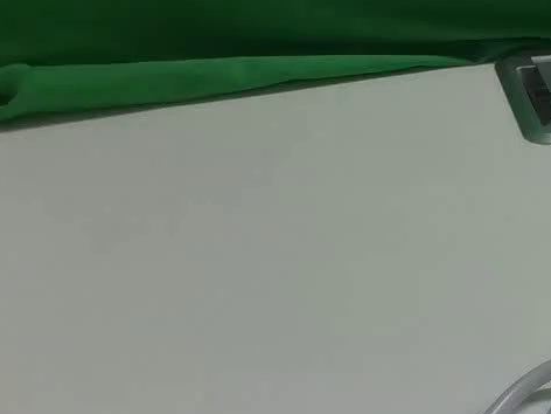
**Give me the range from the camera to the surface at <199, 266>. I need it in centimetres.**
47.8 cm.

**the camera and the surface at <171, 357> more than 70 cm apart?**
No.

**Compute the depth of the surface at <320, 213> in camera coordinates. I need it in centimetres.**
50.6 cm.

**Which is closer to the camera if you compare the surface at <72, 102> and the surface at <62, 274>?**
The surface at <62, 274>.

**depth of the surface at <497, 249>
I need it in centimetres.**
45.4 cm.

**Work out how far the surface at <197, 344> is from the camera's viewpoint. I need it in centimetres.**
42.4 cm.

